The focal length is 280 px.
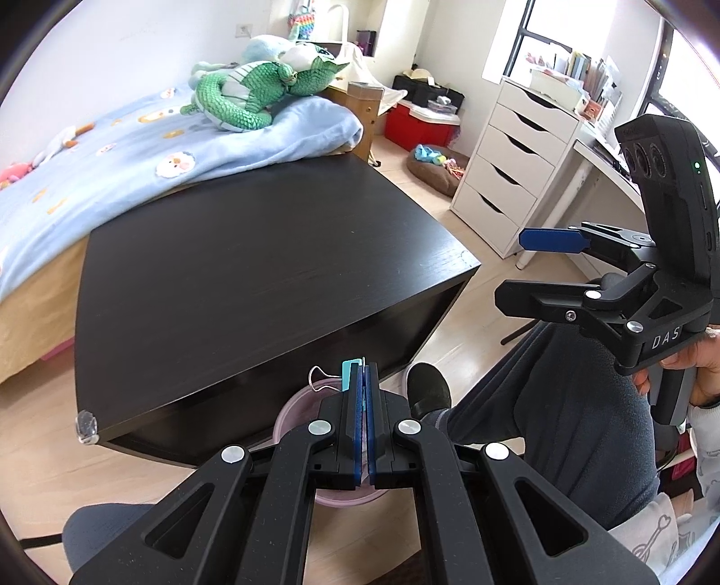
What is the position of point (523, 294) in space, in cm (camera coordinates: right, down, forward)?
(7.4, -0.5, 11.4)

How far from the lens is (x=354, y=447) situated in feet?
0.242

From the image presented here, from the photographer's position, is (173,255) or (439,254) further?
(439,254)

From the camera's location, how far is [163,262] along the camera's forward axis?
30.4cm

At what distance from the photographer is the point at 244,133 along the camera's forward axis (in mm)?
462

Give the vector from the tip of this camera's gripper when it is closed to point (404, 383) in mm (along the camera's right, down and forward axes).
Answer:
(102, 158, 532)

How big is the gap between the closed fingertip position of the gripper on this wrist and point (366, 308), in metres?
0.189

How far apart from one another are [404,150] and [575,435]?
5.811 feet

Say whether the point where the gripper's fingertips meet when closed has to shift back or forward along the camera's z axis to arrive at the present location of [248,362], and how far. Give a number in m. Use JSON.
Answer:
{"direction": "forward", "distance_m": 0.122}

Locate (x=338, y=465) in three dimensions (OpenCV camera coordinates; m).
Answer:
(-0.007, 0.045, 0.068)

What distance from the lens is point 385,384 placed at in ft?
2.187

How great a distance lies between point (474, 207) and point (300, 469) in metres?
1.229

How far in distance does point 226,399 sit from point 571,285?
0.374m

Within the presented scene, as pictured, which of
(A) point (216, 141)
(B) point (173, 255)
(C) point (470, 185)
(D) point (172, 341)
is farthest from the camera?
(C) point (470, 185)

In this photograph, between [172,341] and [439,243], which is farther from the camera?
[439,243]

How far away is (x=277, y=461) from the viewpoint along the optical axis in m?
0.063

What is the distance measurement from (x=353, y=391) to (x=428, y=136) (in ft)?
5.770

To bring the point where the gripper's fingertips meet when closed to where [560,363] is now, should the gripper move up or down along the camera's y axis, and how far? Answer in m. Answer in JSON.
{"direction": "down", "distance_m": 0.025}

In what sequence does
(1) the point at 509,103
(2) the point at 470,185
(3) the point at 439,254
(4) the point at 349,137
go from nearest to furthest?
(3) the point at 439,254
(4) the point at 349,137
(1) the point at 509,103
(2) the point at 470,185

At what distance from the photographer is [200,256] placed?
0.321 metres

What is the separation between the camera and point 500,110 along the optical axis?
0.754 meters

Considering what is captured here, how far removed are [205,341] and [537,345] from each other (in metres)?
0.363

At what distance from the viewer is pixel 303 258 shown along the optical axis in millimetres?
346

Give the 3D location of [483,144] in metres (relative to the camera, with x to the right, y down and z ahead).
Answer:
(0.480, -0.640, 0.897)

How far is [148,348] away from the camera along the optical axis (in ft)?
0.770

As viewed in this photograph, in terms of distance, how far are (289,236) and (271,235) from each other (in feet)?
0.083

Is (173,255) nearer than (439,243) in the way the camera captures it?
Yes
